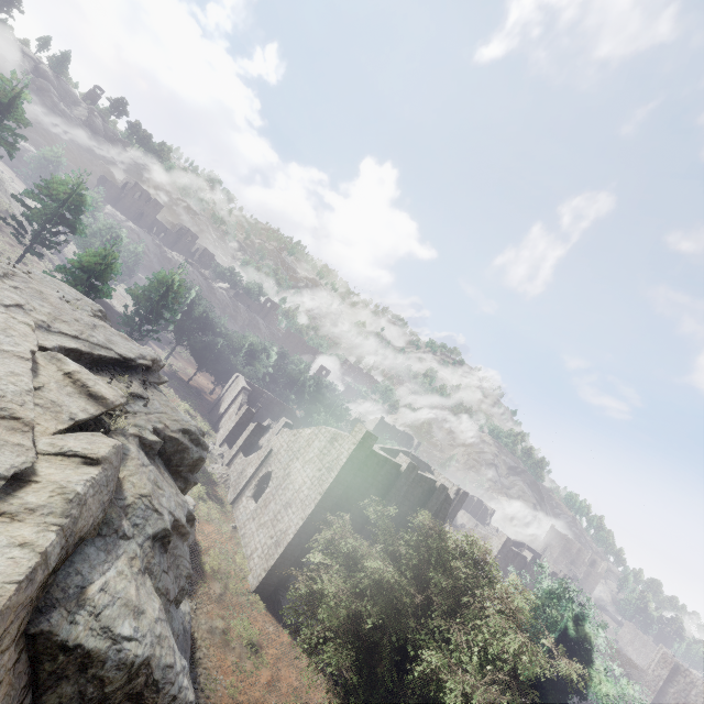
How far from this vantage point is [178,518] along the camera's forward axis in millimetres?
7914

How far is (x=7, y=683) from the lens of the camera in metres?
3.38

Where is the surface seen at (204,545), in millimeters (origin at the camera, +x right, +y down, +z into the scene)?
(-9779, 12760, 23266)

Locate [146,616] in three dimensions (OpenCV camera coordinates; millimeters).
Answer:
(-2889, 3726, 4957)

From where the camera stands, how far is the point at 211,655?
1658cm

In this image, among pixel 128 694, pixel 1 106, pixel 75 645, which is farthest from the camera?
pixel 1 106

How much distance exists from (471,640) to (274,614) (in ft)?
48.0

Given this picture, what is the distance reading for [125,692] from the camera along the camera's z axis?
4.39m

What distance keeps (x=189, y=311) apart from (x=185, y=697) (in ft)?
177

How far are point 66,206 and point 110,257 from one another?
38.3 ft

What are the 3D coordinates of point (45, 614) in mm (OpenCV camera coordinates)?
(-3418, 2927, 3928)

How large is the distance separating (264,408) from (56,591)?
48.7 meters

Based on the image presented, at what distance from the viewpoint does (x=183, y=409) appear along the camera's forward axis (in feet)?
133

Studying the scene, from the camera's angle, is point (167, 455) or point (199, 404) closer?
point (167, 455)

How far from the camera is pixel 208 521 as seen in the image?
26016mm

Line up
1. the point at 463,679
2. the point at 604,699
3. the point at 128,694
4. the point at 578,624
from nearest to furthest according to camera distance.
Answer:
the point at 128,694 → the point at 463,679 → the point at 604,699 → the point at 578,624

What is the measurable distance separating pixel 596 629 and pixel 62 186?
55.3 m

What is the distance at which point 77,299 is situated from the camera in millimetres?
15758

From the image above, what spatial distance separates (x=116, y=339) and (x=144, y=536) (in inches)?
315

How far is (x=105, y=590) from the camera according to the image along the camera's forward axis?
4.65m

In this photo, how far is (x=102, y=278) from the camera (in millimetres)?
26547

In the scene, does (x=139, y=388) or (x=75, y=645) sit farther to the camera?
(x=139, y=388)

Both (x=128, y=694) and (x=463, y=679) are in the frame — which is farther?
(x=463, y=679)
